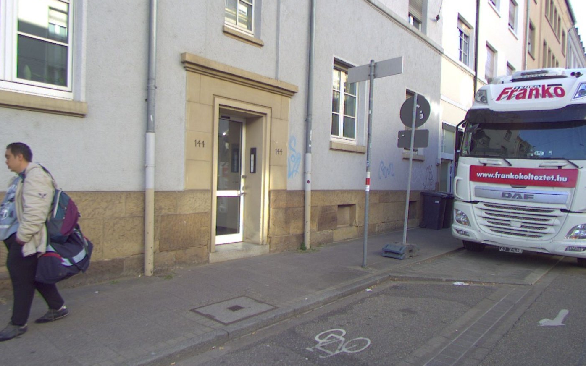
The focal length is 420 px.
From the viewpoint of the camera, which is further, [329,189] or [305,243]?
[329,189]

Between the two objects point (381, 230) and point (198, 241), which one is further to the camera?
point (381, 230)

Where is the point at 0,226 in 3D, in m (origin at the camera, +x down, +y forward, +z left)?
(0.35, 3.30, 2.46)

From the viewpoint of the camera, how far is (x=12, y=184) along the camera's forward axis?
3430mm

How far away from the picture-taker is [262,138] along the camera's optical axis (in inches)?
287

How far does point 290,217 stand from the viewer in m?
7.84

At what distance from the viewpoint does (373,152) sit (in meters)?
10.4

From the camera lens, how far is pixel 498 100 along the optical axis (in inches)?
336

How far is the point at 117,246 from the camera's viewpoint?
507 centimetres

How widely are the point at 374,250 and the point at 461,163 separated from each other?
2.54 metres

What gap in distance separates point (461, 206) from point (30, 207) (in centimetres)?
786

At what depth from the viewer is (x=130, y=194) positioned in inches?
205

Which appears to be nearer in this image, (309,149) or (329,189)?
(309,149)

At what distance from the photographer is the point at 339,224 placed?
9546mm

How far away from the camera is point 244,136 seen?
751 centimetres

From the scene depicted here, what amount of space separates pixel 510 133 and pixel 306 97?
391cm

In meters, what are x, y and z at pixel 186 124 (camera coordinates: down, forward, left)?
(-0.81, 5.91, 1.55)

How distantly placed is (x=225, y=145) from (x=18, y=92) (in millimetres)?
4760

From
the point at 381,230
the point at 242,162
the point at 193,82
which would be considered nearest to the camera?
the point at 193,82

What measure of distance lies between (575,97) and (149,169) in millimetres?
7344

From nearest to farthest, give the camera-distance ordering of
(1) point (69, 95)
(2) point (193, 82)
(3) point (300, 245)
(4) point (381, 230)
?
1. (1) point (69, 95)
2. (2) point (193, 82)
3. (3) point (300, 245)
4. (4) point (381, 230)

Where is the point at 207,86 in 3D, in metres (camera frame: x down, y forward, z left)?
(-1.40, 6.20, 1.30)

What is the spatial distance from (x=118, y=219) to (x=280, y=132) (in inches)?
136
